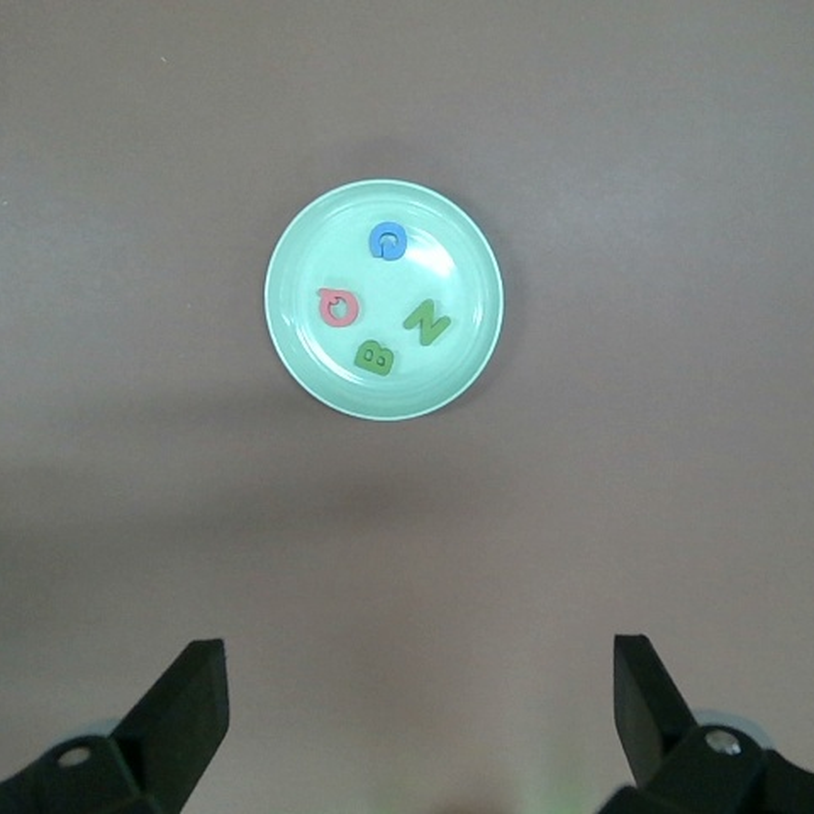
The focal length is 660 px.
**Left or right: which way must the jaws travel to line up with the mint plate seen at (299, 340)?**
left

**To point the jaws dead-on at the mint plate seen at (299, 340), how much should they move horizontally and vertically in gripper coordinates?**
13 centimeters left and 7 centimeters up

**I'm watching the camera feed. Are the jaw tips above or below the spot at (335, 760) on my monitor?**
above

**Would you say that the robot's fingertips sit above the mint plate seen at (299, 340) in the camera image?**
no

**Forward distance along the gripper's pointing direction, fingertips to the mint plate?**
41 centimeters

